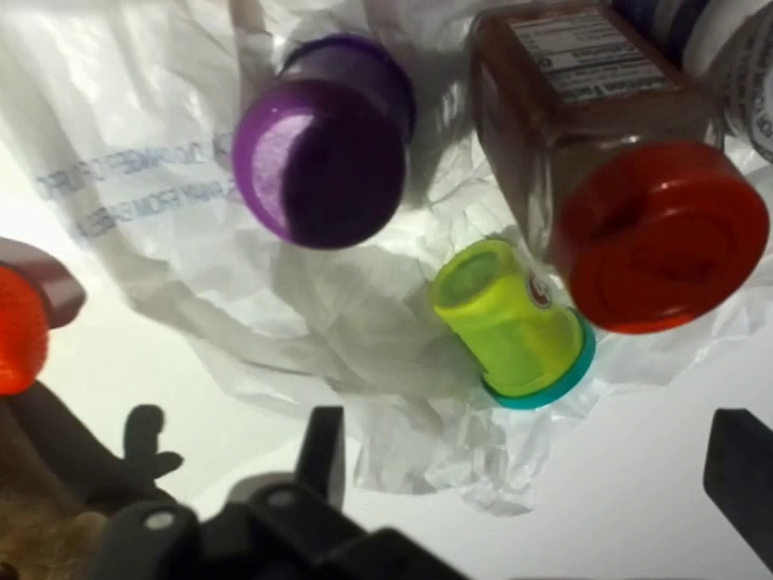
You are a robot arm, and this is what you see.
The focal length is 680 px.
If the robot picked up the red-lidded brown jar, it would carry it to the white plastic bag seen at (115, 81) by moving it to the left in the frame.
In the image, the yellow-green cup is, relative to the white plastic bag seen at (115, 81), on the right.
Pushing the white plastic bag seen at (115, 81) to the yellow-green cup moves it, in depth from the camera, farther
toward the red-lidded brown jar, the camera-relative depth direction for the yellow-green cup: closer
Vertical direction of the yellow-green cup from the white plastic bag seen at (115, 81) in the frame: down
